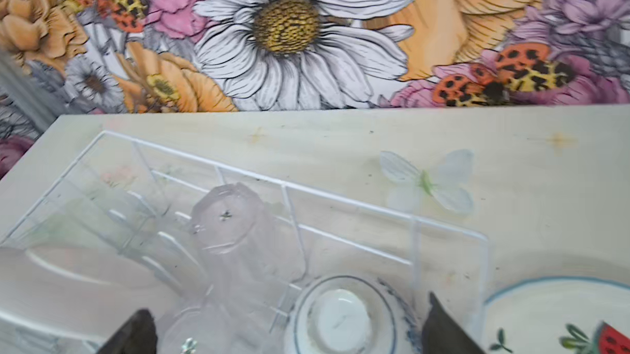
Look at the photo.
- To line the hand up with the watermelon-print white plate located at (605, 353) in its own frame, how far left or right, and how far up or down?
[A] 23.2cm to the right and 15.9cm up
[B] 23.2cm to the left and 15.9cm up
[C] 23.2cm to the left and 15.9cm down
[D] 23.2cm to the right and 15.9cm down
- [D] 23.2cm to the right and 15.9cm down
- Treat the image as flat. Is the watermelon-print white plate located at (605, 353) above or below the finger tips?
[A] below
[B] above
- [A] below
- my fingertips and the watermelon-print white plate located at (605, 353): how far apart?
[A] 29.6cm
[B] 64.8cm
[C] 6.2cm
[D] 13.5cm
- [A] 29.6cm
